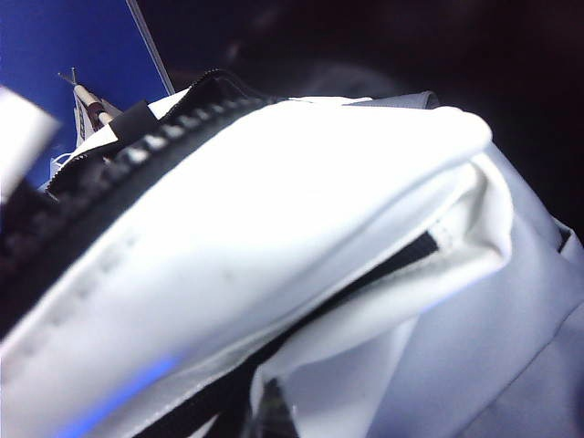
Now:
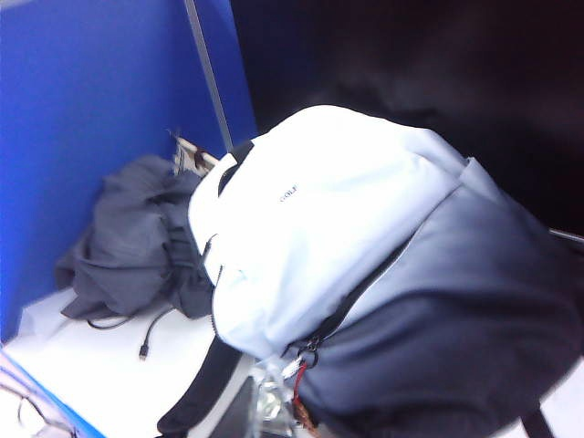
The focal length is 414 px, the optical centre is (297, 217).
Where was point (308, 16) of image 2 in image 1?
out of view
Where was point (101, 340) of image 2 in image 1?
out of view
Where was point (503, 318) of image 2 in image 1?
out of view
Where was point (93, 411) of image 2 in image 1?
out of view
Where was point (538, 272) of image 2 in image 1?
out of view
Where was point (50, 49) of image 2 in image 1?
out of view
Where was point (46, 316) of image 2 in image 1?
out of view
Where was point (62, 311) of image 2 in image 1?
out of view
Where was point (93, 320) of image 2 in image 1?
out of view
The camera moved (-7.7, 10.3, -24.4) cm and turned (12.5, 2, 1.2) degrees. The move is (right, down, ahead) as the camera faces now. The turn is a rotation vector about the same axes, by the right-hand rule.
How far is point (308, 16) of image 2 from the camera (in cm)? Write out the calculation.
In image 1: out of view, so can't triangulate
Estimated depth: about 53.0 cm
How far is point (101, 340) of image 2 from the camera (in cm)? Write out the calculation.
In image 1: out of view, so can't triangulate
Estimated depth: about 65.0 cm
